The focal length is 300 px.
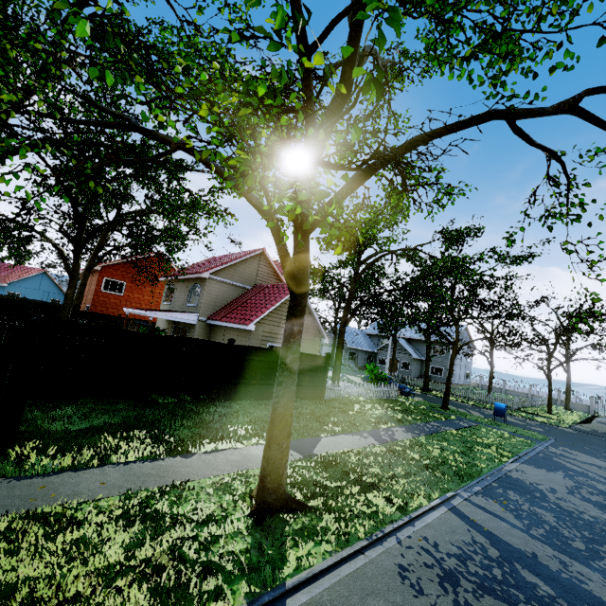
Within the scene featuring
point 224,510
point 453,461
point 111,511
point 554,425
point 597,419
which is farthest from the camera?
point 597,419

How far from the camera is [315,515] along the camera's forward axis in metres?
5.66

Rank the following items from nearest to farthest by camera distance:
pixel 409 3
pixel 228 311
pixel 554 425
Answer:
pixel 409 3 → pixel 228 311 → pixel 554 425

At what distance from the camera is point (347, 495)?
651 cm

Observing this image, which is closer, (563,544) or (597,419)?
(563,544)

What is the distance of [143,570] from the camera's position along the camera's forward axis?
3801 millimetres

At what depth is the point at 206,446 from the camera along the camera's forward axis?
24.9ft

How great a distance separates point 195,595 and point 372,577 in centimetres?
252

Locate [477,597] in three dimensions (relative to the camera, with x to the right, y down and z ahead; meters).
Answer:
(2.51, 4.24, 4.36)

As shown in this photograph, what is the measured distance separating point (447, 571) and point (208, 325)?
61.9ft

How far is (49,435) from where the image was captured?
666 cm

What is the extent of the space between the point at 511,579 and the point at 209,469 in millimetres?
5726

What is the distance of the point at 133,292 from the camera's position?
3244 cm

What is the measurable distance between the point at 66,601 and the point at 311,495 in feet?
13.7

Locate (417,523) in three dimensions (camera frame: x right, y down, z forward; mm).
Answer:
(2309, 4456, 6133)

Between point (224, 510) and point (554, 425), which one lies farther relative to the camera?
point (554, 425)

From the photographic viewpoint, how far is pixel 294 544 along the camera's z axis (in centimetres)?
480

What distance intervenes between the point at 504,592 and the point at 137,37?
2873 cm

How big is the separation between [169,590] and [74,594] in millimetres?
976

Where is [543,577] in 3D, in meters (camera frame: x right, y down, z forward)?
(4.02, 4.59, 5.07)

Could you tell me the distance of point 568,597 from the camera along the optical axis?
4672 mm

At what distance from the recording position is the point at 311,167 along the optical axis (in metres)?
5.39

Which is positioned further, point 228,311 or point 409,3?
point 228,311
